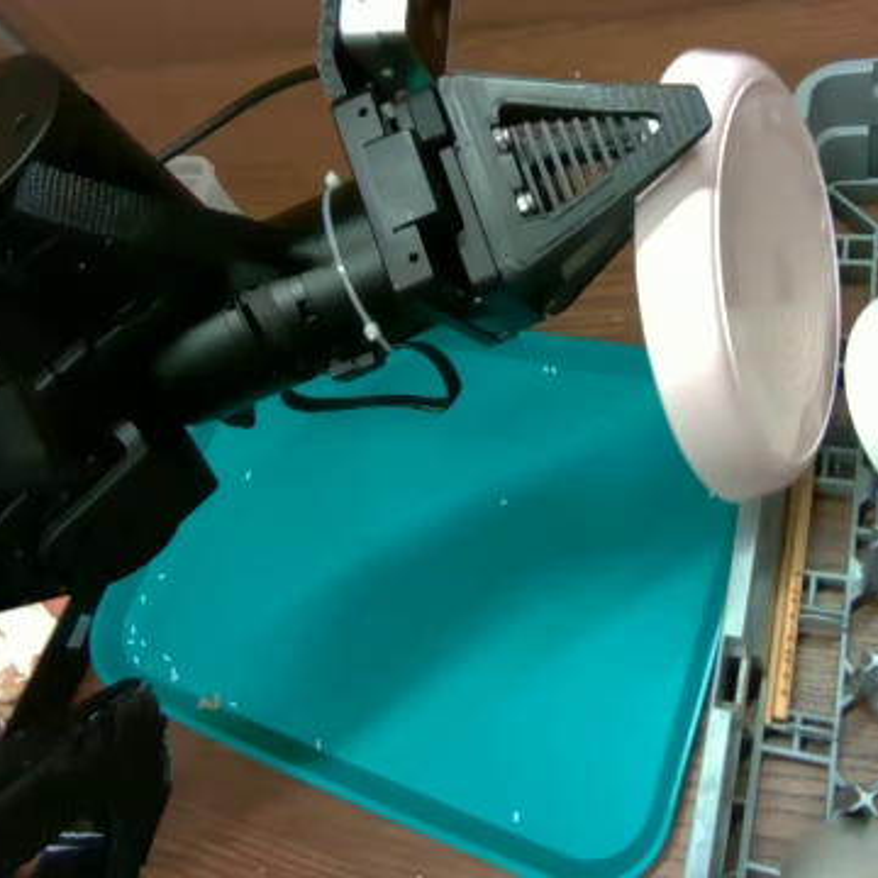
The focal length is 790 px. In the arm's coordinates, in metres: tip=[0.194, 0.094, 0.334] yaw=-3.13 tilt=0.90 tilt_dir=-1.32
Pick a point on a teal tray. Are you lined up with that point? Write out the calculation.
Teal tray: pixel (435, 588)
Going straight down, the gripper lands at: (722, 779)
Gap right in the image ≈ -0.172 m
Gap up in the image ≈ 0.110 m
Image right, in the arm's axes = (cos(yaw), sin(yaw)) = (cos(-3.13), sin(-3.13)) = (-1.000, -0.012)
Image up, in the arm's axes = (-sin(yaw), cos(yaw)) = (0.012, -1.000)
Move = gap right * image right + gap up * image up = -0.172 * (-1.000, -0.012) + 0.110 * (0.012, -1.000) = (0.173, -0.108) m
Target = tip + move = (0.194, 0.094) + (0.173, -0.108) = (0.367, -0.014) m
Distance to move = sqrt(0.173^2 + (-0.108)^2) = 0.204 m
Lined up (within 0.02 m)? 0.204 >= 0.02, so no
